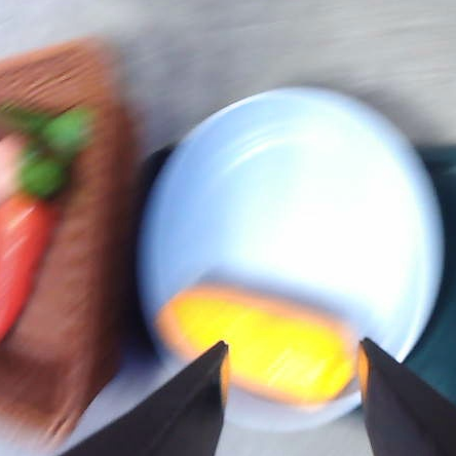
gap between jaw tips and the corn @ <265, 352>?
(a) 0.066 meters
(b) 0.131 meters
b
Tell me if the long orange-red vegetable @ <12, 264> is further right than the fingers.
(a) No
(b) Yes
a
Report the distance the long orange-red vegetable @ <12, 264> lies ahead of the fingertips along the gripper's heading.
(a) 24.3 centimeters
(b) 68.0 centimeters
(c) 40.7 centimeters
a
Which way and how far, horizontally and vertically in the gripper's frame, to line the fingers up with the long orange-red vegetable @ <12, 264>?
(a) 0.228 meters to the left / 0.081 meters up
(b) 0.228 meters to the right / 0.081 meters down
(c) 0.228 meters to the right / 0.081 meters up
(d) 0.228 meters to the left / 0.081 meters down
d
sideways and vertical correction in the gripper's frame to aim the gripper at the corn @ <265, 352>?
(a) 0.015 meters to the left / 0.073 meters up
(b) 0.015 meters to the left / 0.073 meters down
b
